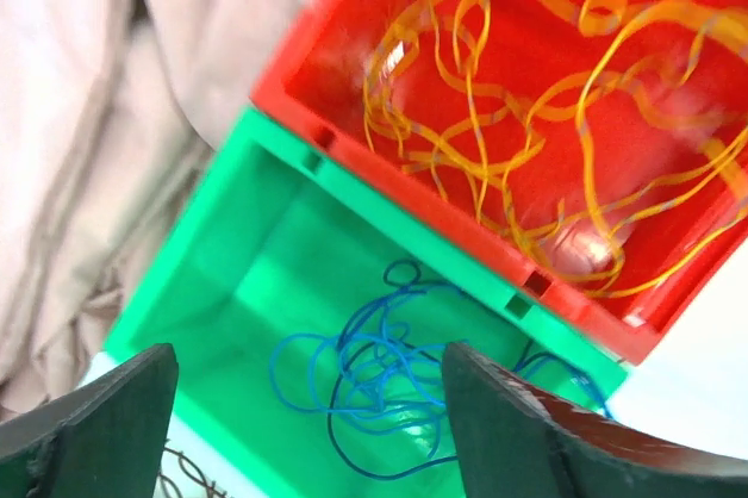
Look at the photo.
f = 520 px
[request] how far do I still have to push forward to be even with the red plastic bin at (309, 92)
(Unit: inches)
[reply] Estimated 4.3 inches.
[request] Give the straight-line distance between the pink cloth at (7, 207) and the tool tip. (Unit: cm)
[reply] Roughly 18.8 centimetres.
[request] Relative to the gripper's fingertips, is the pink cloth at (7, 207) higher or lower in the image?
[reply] The pink cloth at (7, 207) is higher in the image.
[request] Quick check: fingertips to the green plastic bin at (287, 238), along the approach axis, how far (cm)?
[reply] Close to 11.4 centimetres.
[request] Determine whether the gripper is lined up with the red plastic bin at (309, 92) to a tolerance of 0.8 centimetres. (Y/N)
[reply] N
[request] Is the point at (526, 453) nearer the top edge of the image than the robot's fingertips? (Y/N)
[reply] N.
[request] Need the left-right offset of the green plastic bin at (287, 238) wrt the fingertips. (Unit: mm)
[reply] Looks like 12 millimetres left.
